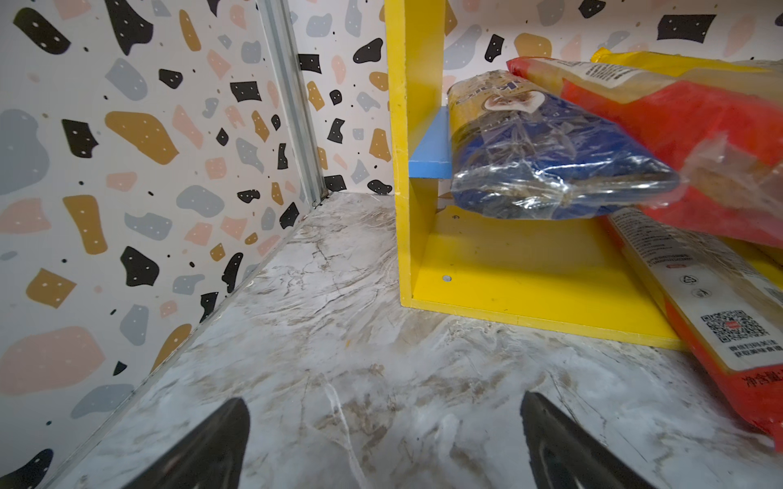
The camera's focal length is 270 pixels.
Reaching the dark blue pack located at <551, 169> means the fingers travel 6.9 cm right, 6.8 cm up and 5.3 cm forward.
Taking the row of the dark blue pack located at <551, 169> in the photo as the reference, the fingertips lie below it.
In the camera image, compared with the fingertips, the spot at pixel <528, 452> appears lower.
